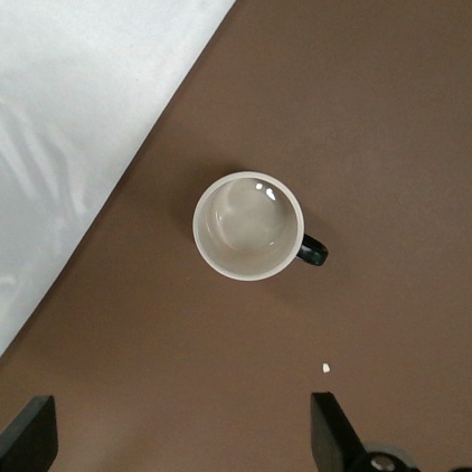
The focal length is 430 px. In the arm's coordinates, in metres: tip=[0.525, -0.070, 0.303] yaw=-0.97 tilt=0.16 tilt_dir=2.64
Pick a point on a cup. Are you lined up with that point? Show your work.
Cup: pixel (248, 223)
Where the gripper would land: (240, 245)
Offset right in the picture ~ 0.009 m
Offset up in the picture ~ 0.023 m
Picture right, in the arm's axes = (cos(yaw), sin(yaw)) = (cos(-0.97), sin(-0.97)) = (0.565, -0.825)
Picture up, in the arm's axes = (-sin(yaw), cos(yaw)) = (0.825, 0.565)
Move = offset right * picture right + offset up * picture up = 0.009 * (0.565, -0.825) + 0.023 * (0.825, 0.565) = (0.024, 0.006) m
Target = tip + move = (0.525, -0.070) + (0.024, 0.006) = (0.549, -0.064) m
Distance to move = sqrt(0.024**2 + 0.006**2) = 0.025 m
Lined up (within 0.02 m)? 0.025 >= 0.02, so no
